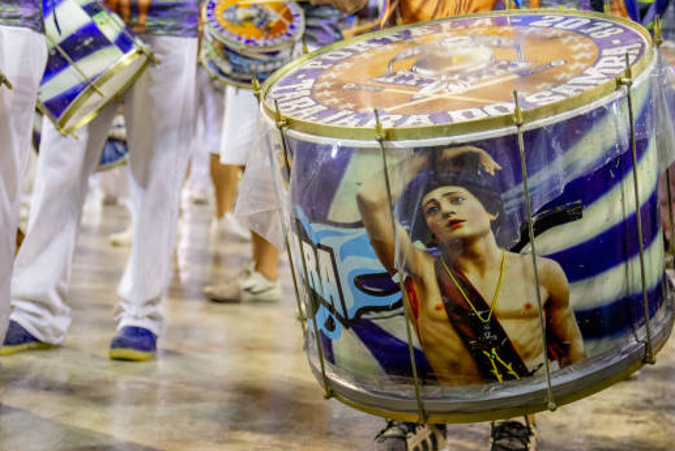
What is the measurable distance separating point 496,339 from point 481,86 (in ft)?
1.43

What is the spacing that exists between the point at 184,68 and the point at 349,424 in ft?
4.58

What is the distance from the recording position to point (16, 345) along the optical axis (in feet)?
10.6

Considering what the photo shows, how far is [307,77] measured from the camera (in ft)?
6.36

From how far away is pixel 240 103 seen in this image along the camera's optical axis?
4.41m

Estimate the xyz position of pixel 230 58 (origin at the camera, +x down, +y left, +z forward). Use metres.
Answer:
(-0.69, 0.44, 4.10)

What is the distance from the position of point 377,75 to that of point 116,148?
3.78 metres

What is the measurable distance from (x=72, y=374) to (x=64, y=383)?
100 mm

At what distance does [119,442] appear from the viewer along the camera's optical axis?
245cm

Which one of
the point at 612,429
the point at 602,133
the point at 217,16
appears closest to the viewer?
the point at 602,133

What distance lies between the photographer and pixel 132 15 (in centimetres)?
330

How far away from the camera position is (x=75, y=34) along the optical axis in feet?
9.84

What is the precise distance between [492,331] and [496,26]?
63 cm

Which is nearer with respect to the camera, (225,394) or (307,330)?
(307,330)

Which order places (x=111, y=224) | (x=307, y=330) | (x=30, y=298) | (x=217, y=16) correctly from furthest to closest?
(x=111, y=224) > (x=217, y=16) > (x=30, y=298) > (x=307, y=330)

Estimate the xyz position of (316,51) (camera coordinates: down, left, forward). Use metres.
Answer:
(-0.36, 0.04, 2.07)

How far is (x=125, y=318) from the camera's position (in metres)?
3.33

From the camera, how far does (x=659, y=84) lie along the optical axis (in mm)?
1838

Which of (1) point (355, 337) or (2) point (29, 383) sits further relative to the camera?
(2) point (29, 383)

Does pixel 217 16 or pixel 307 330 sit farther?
pixel 217 16

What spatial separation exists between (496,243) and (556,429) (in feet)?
3.62

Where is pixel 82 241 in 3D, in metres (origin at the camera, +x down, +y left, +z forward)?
(0.09, 1.42, 5.56)

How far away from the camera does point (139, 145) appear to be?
11.1ft
